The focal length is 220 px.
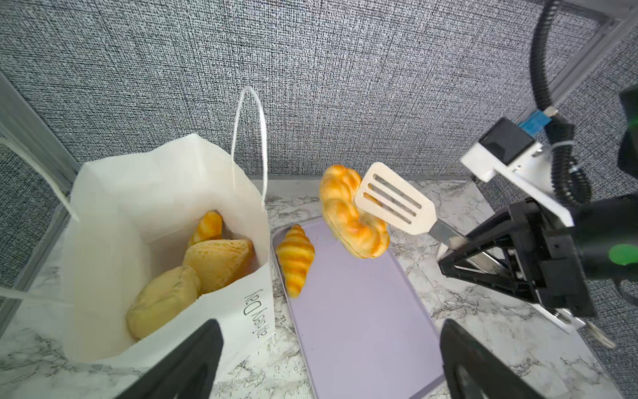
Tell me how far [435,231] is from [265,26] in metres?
0.44

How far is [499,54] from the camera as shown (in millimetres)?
520

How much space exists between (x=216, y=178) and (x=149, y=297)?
0.517 feet

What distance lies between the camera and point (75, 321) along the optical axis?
0.538 ft

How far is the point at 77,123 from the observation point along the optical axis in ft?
1.54

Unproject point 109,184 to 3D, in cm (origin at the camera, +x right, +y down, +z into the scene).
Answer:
(-24.9, -2.1, 25.3)

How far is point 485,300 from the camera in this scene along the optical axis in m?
0.53

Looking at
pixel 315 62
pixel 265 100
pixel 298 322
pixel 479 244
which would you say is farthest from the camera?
pixel 265 100

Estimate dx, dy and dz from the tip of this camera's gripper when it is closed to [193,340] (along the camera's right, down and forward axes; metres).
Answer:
(-0.044, -0.009, -0.020)

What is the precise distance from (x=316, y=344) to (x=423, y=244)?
354 millimetres

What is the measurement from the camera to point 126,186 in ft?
0.88

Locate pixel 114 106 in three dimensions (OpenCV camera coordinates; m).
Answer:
(-0.442, -0.188, 0.460)

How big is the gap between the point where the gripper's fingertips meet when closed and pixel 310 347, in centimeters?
36.7

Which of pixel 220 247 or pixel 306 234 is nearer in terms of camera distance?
pixel 220 247

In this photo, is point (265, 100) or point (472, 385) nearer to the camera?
point (472, 385)

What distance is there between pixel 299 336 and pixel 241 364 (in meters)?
0.10

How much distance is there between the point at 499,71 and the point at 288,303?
2.335ft

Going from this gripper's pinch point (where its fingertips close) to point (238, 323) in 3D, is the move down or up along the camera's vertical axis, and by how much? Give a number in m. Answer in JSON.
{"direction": "down", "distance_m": 0.076}

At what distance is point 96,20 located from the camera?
1.173ft

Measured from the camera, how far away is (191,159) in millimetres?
297

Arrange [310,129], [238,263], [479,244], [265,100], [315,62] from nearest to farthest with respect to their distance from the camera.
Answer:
[479,244] < [238,263] < [315,62] < [265,100] < [310,129]

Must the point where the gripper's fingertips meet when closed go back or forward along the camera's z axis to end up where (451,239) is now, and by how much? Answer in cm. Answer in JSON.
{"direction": "forward", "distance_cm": 13.2}

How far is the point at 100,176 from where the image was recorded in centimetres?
24.0

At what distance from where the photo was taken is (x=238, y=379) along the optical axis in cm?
36.3

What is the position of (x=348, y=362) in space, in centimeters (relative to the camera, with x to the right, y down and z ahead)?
(3.5, 26.6, 40.2)

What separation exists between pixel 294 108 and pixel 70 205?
1.404 ft

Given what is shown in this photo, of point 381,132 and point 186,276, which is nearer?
point 186,276
